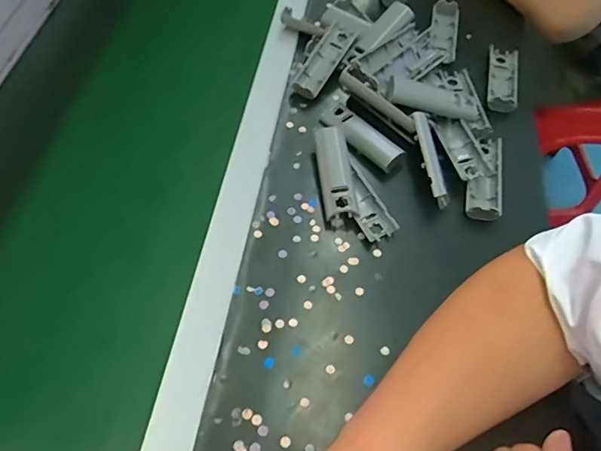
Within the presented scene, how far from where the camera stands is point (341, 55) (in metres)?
0.560

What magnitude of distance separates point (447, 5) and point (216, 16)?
0.324m

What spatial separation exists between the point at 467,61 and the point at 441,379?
0.407 metres

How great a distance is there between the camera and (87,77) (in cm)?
66.0

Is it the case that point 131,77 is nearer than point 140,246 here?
No

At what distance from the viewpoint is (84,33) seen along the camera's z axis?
0.642 m

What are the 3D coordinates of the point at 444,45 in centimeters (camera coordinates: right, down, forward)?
(19.2, -23.9, 61.7)

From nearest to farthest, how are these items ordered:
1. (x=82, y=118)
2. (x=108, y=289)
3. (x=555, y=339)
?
(x=555, y=339) → (x=108, y=289) → (x=82, y=118)

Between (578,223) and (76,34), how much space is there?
0.653 m

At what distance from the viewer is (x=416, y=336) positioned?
0.355m

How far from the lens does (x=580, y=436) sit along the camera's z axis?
1.743 feet

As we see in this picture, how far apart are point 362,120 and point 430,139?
82 mm

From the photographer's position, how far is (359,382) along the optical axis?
0.392m

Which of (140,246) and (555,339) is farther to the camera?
(140,246)

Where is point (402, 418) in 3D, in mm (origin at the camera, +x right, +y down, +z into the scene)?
(73, 138, 333)

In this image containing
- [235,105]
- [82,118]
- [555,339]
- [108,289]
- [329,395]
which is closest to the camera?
[555,339]

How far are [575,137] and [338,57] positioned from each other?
2.254ft

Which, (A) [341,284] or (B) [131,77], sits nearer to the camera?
(A) [341,284]

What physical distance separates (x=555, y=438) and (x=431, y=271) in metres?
0.181

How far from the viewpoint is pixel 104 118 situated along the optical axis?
669 mm

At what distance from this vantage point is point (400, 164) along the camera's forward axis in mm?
500

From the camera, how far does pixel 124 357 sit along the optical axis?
40.7cm

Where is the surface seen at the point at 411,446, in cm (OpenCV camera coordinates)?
(7.7, 15.3, 32.2)
